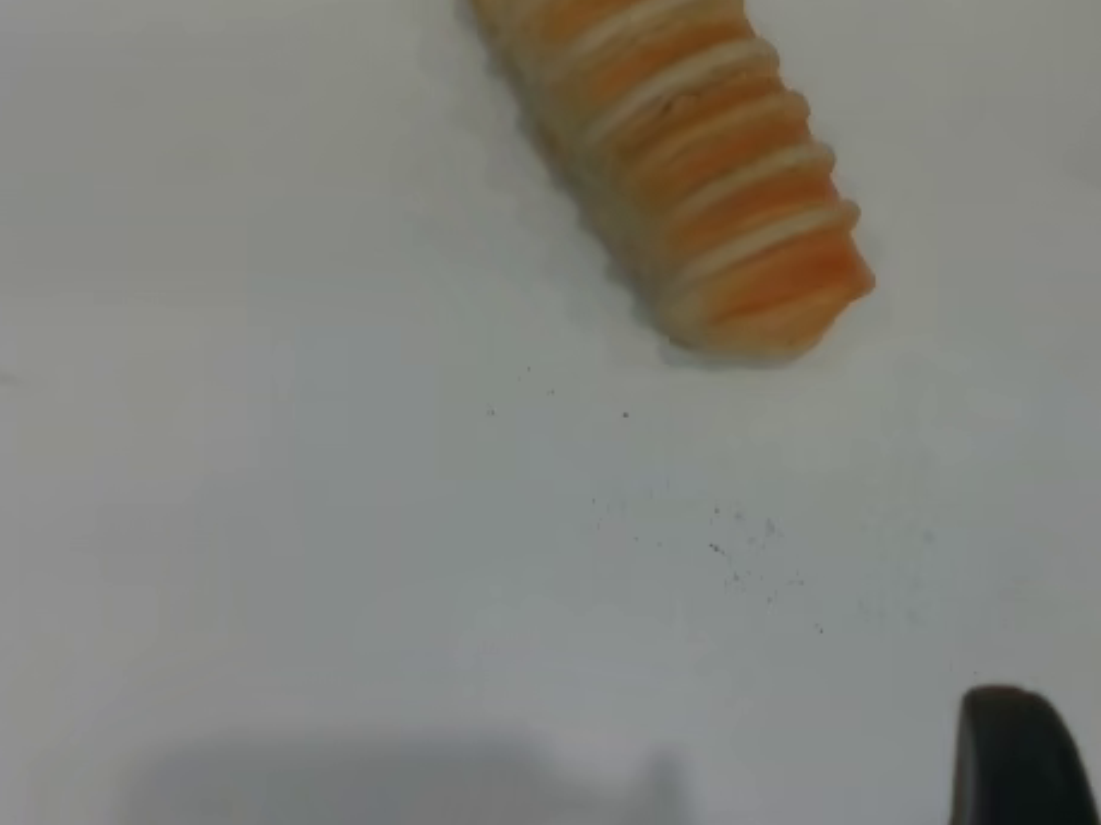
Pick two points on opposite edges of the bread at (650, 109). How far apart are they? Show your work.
Real size ~ 5.6 cm
Edges: (557, 163), (765, 44)
Size in the image = sqrt((765 - 557)**2 + (163 - 44)**2) = 240 px
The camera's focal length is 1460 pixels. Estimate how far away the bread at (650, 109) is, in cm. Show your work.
Depth = focal length * real size / size in the image = 1460 * 5.6 / 240 = 34.1 cm
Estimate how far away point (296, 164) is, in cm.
34.5
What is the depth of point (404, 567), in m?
0.326
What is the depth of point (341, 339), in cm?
33.7
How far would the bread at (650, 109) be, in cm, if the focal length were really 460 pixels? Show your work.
Depth = focal length * real size / size in the image = 460 * 5.6 / 240 = 10.7 cm
